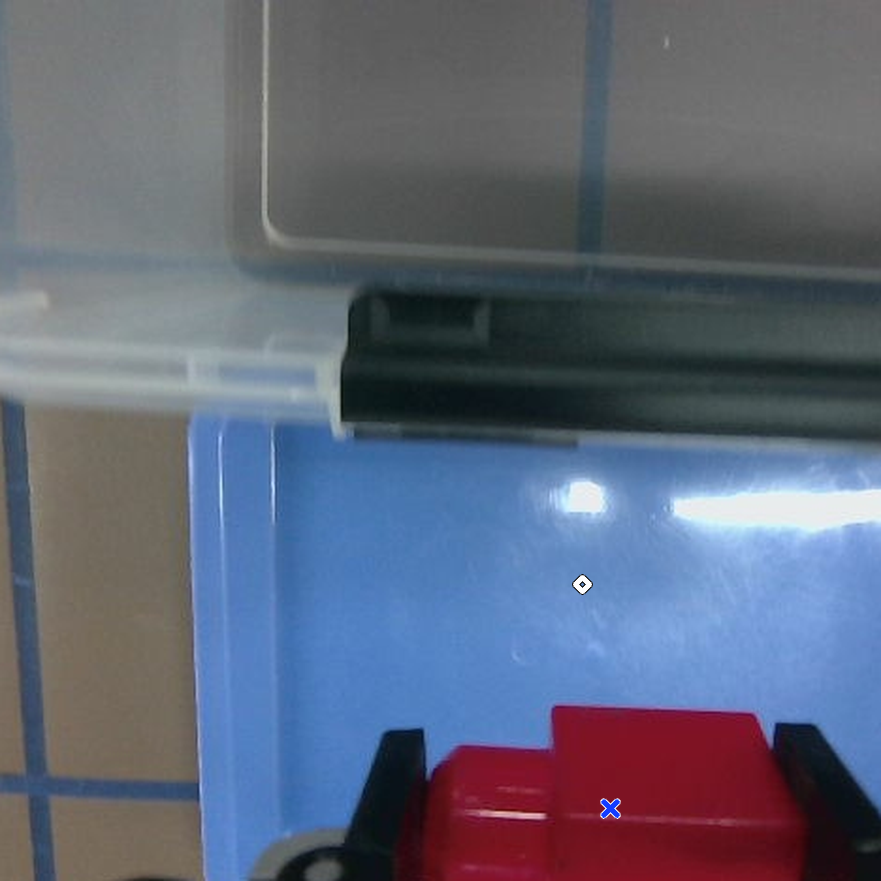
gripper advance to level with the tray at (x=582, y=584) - 21.8 centimeters
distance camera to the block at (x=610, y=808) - 13.2 centimeters
